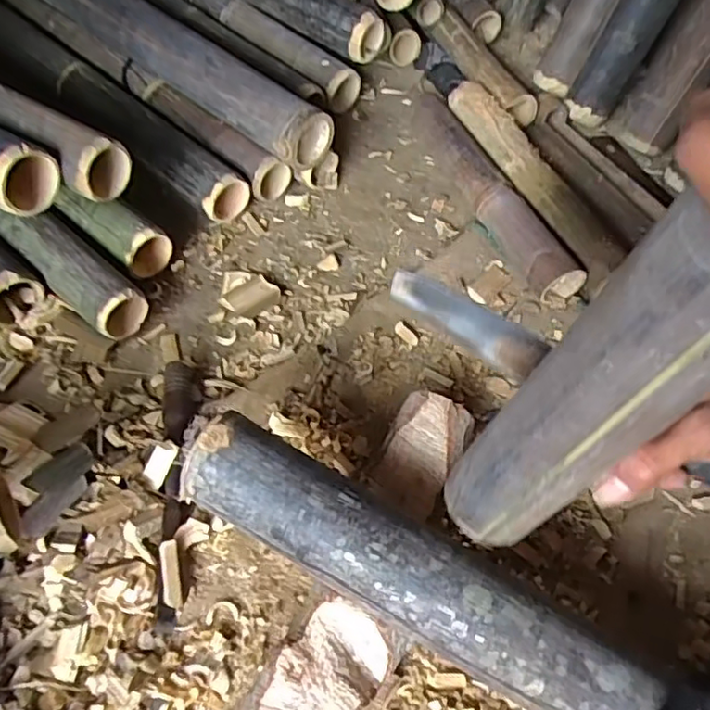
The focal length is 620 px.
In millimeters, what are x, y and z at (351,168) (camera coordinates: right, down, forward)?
(-5, -255, 850)

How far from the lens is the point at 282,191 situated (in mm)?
793

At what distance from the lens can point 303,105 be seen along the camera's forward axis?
2.317 feet

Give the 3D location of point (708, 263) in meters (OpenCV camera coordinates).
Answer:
(0.120, -0.031, 0.212)

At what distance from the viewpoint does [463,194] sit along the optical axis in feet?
2.602

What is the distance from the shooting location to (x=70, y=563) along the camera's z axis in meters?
0.491

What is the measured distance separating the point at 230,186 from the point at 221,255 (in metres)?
0.083

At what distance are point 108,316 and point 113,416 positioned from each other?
0.100m

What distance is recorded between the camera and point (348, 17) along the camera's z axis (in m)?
0.851

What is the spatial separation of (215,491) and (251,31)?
2.412 feet

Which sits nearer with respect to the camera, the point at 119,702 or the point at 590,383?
the point at 590,383

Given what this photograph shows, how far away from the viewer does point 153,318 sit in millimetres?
668

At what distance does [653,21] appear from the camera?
0.831m

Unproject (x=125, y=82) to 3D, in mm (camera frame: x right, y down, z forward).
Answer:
(-313, -372, 846)

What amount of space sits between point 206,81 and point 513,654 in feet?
2.276

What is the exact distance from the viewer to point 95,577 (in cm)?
48.3

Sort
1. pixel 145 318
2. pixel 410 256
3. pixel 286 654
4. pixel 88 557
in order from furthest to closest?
1. pixel 410 256
2. pixel 145 318
3. pixel 88 557
4. pixel 286 654

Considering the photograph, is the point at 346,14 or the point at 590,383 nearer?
the point at 590,383

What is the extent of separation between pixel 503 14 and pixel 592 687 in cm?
103.5

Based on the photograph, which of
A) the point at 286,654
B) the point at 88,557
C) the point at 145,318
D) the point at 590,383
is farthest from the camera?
the point at 145,318

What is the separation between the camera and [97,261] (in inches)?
24.79

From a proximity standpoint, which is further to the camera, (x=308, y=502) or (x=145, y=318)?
(x=145, y=318)

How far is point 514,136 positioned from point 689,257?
654 millimetres
